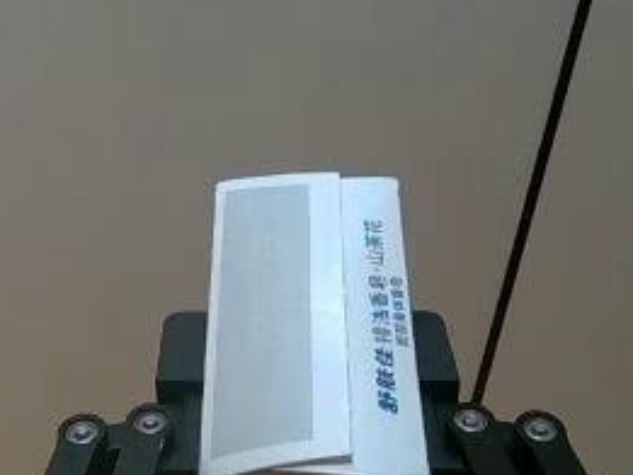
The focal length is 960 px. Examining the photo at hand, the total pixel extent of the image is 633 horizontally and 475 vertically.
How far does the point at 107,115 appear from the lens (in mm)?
266

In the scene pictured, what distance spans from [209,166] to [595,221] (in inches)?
4.81

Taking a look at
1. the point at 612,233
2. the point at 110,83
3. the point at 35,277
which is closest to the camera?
the point at 110,83

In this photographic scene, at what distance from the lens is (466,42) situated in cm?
27.3

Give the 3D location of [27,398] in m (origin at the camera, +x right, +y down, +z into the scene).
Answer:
(-0.093, 0.052, 0.306)

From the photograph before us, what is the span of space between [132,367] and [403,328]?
167 mm

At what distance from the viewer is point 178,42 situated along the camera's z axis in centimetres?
26.0

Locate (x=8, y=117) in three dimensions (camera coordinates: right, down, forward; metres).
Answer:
(-0.087, -0.034, 0.262)

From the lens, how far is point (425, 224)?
298 mm

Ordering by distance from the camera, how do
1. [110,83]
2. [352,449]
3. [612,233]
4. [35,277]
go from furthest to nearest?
[612,233], [35,277], [110,83], [352,449]

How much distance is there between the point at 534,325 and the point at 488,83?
0.284 feet

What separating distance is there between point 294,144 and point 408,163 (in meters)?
0.035

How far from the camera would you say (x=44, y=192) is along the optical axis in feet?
0.901

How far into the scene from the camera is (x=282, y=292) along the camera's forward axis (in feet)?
0.531

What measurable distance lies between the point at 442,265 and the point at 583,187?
0.049m

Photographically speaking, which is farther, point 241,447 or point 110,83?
point 110,83

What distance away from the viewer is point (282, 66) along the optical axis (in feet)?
0.879

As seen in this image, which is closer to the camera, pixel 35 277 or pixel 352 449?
pixel 352 449

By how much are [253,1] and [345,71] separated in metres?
0.034

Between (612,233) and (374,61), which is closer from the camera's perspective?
(374,61)

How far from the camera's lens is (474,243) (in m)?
0.303

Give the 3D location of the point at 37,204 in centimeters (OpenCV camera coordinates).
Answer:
(-8.2, -1.0, 27.6)

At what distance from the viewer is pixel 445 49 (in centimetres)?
27.3
